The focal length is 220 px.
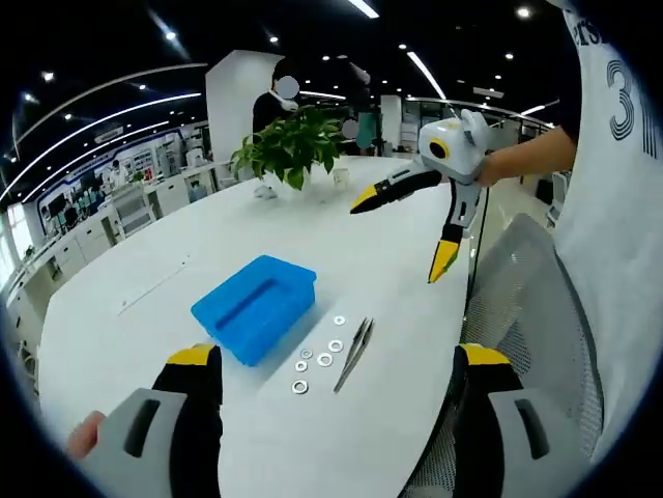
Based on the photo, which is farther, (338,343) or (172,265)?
(172,265)

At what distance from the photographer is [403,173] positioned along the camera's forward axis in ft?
0.907

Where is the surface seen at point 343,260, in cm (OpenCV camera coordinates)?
(1.7, 2.1, 48.9)

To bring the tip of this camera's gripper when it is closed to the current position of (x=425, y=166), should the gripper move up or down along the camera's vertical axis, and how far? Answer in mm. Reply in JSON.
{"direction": "up", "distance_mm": 170}

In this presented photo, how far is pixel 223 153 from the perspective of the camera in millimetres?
2970

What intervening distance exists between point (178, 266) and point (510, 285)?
770 mm

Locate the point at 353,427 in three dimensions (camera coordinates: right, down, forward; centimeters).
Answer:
(2.0, 19.5, 18.3)

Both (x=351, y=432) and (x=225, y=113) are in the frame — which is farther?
(x=225, y=113)

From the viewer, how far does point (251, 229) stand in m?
0.682

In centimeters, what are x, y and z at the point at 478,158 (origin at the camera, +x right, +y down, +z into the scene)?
(15.7, -10.3, 18.8)

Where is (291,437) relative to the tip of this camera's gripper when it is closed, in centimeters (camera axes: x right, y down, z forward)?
(-5.2, 14.6, 5.7)

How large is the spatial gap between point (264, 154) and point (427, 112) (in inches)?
236.05

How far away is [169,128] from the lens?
3.441m

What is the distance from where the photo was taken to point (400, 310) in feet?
1.128

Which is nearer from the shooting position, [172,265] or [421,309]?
[421,309]

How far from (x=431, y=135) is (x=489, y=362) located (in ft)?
0.730

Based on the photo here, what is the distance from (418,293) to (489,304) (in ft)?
0.477

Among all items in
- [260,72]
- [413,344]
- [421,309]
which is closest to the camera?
[413,344]

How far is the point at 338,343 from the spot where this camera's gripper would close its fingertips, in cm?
19.4

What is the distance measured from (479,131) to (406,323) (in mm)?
285

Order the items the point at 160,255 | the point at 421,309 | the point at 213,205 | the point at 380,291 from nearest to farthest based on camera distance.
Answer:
the point at 421,309 < the point at 380,291 < the point at 160,255 < the point at 213,205

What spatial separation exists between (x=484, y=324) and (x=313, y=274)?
12.27 inches

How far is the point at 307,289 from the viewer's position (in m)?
0.344

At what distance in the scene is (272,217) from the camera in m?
0.770

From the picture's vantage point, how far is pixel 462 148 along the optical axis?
186 millimetres

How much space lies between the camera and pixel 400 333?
30.2 centimetres

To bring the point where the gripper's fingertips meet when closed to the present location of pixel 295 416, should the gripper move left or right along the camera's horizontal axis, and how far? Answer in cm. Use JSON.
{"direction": "left", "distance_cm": 5.0}
